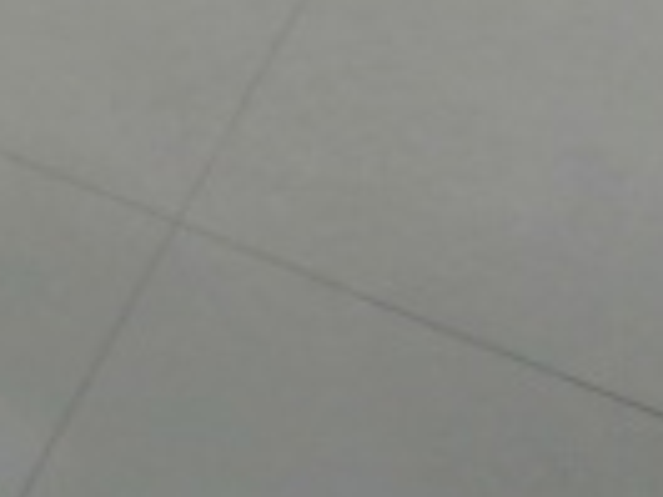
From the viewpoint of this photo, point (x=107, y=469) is 7.4 in away.
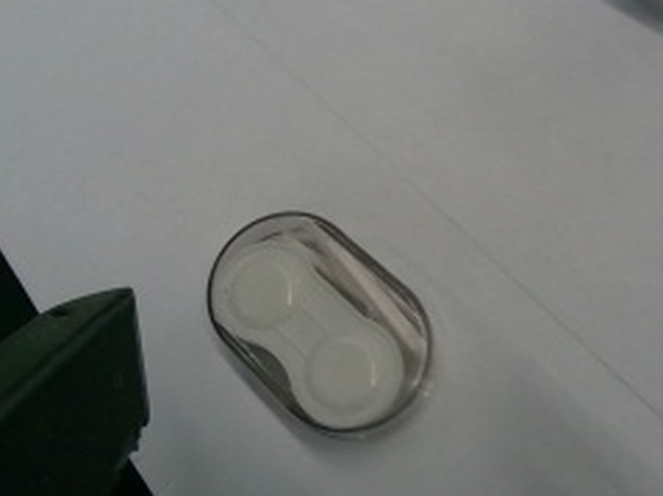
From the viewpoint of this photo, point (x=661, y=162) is 6.3 in away.
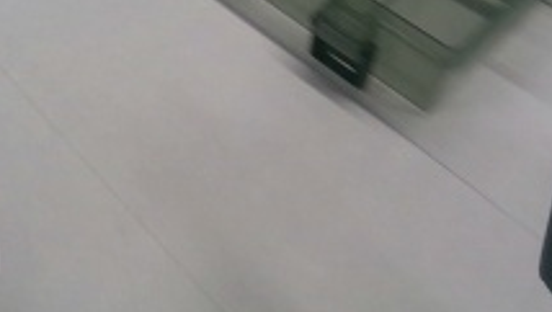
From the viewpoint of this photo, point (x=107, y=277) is 7.6 in away.
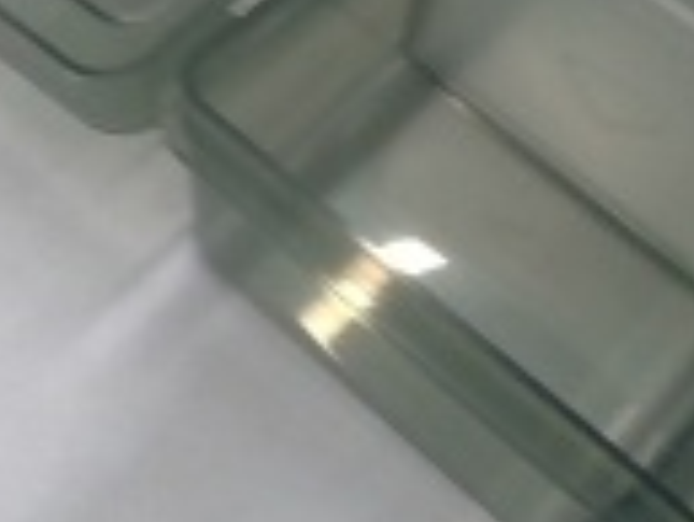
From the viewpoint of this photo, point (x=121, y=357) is 6.1 in away.
